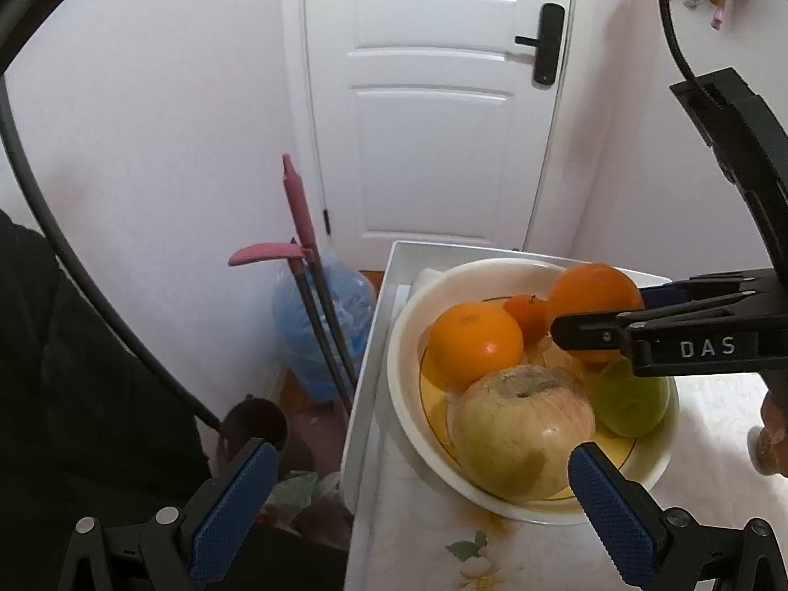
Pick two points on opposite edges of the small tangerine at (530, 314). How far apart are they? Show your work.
Real span ≈ 3.3 cm
Edge pixels: (519, 295), (543, 336)
Apparent span = √((543 − 519)² + (336 − 295)²) = 48 px
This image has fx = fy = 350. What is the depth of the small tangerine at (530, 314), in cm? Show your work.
Distance from the camera = focal length × real span / apparent span = 350 × 3.3 / 48 = 24.1 cm
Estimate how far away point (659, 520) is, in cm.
6.1
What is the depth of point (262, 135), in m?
0.728
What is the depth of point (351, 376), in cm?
63.4
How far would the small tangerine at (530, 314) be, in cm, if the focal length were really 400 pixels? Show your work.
Distance from the camera = focal length × real span / apparent span = 400 × 3.3 / 48 = 27.5 cm
